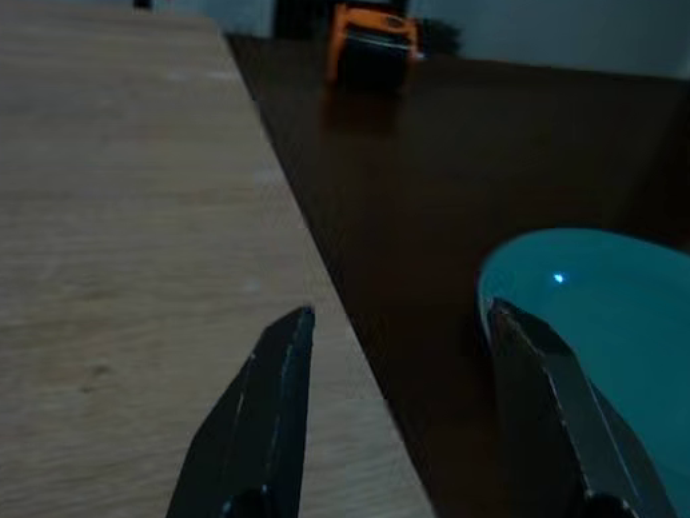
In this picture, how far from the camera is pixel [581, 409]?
7.4 cm

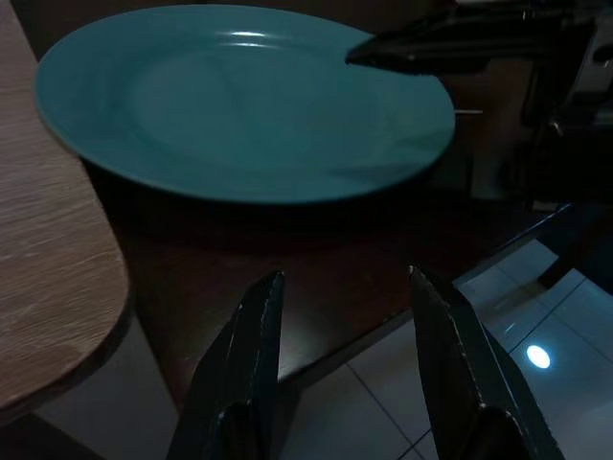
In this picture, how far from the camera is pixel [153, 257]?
14.1 cm

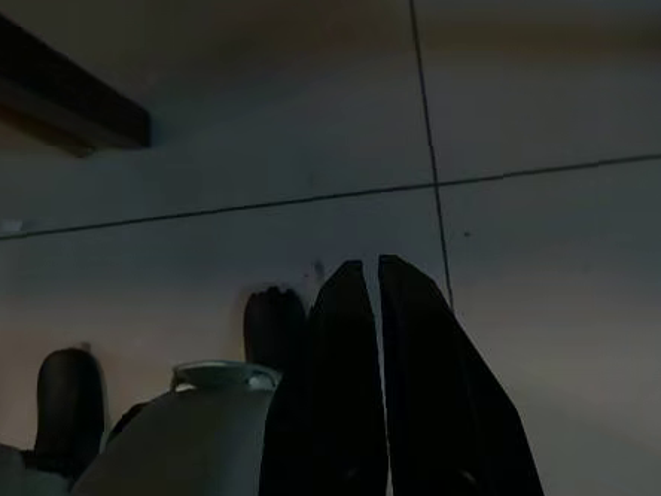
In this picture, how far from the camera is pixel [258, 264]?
66.6 cm

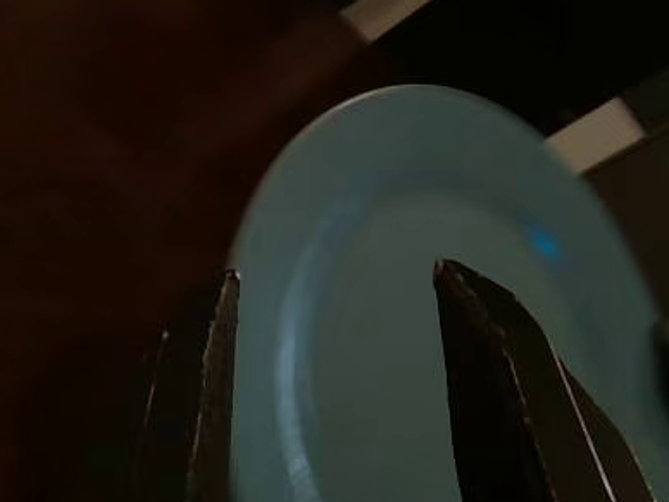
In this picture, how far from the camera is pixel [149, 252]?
28.9 cm

